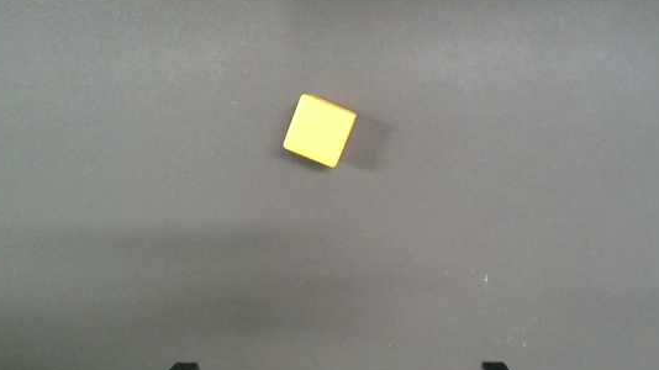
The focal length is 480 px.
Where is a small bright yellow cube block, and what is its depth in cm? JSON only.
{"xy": [322, 125], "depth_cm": 42.0}
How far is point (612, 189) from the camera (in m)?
0.47
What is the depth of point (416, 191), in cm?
47.8
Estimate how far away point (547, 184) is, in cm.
47.5
